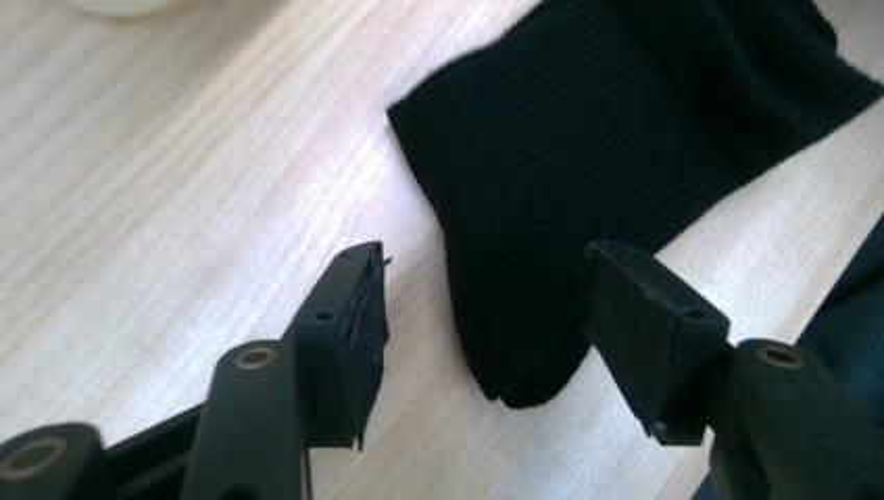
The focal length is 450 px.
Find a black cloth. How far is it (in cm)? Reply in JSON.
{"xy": [580, 134], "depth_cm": 14.5}
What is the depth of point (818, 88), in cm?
12.8
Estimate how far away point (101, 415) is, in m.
0.13
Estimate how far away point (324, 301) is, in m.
0.08
